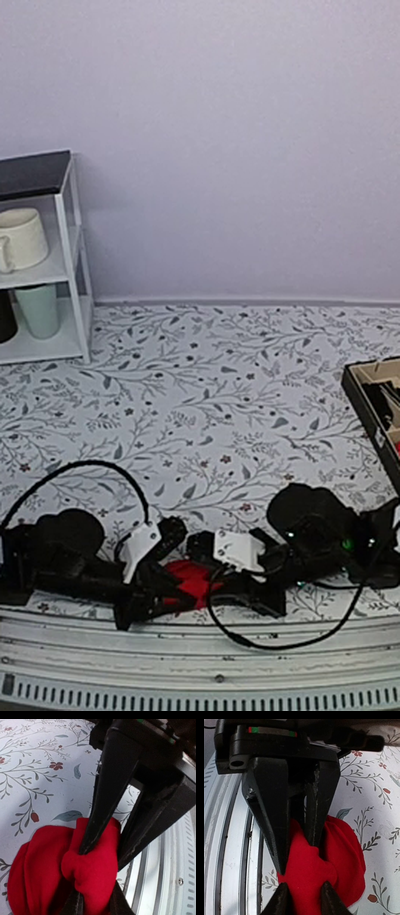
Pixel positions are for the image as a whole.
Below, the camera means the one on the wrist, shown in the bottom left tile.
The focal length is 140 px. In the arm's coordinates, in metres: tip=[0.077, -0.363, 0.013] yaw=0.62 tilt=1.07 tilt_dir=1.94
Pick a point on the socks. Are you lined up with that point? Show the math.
Socks: at (36, 870)
Where the gripper would land, going straight down: (96, 885)
Offset right in the picture ≈ -0.044 m
Offset up in the picture ≈ 0.007 m
Picture right, in the arm's axes = (cos(yaw), sin(yaw)) = (cos(0.62), sin(0.62)) = (0.814, 0.581)
Picture up, in the arm's axes = (-sin(yaw), cos(yaw)) = (-0.581, 0.814)
Move = offset right × picture right + offset up × picture up = -0.044 × (0.814, 0.581) + 0.007 × (-0.581, 0.814) = (-0.040, -0.020) m
New position = tip + move = (0.077, -0.363) + (-0.040, -0.020) = (0.037, -0.383) m
Length of the move = √((-0.040)² + (-0.020)²) = 0.045 m
Lined up (within 0.02 m)? 0.045 ≥ 0.02, so no
